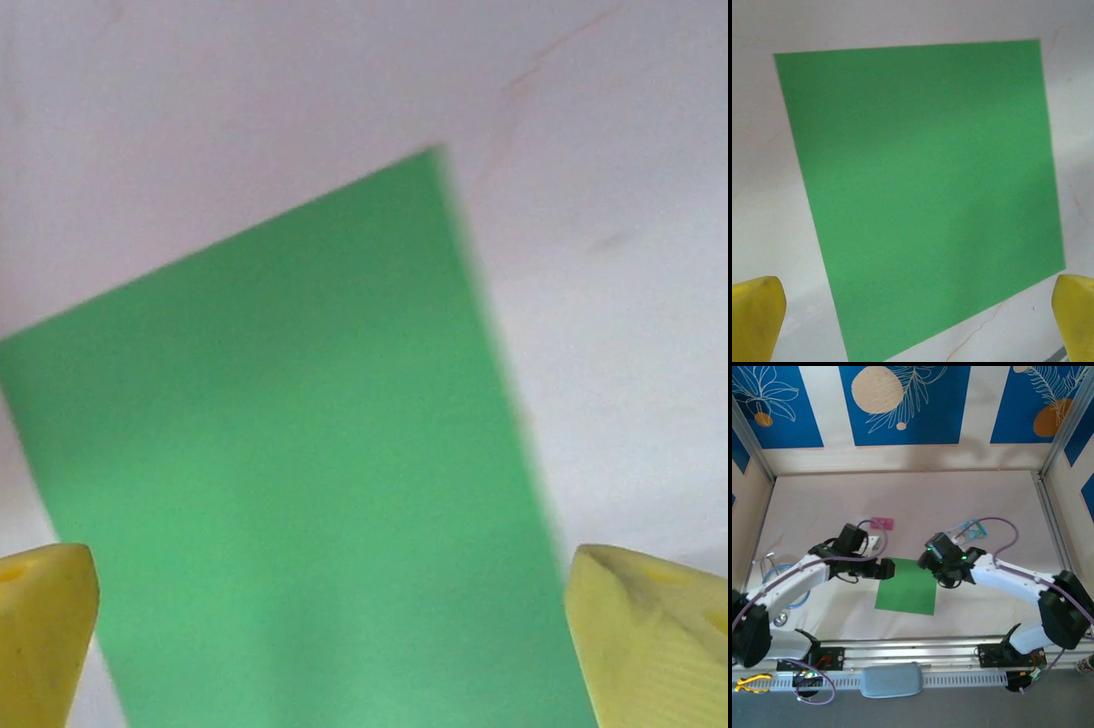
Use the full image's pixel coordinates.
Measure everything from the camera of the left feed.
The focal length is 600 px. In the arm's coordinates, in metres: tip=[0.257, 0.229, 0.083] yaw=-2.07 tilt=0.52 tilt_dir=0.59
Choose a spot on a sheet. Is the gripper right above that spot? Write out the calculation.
Sheet: at (300, 488)
Going straight down, the gripper lands at: (455, 436)
Error right in the image ≈ -0.048 m
Error up in the image ≈ -0.025 m
Image right, in the arm's axes = (cos(yaw), sin(yaw)) = (cos(-2.07), sin(-2.07)) = (-0.479, -0.878)
Image up, in the arm's axes = (-sin(yaw), cos(yaw)) = (0.878, -0.479)
Move = error right * image right + error up * image up = -0.048 * (-0.479, -0.878) + (-0.025) * (0.878, -0.479) = (0.001, 0.054) m
Goal = tip + move = (0.257, 0.229) + (0.001, 0.054) = (0.258, 0.283) m
Length of the move = sqrt(0.001^2 + 0.054^2) = 0.054 m
Lined up (within 0.02 m)? 0.054 >= 0.02, so no
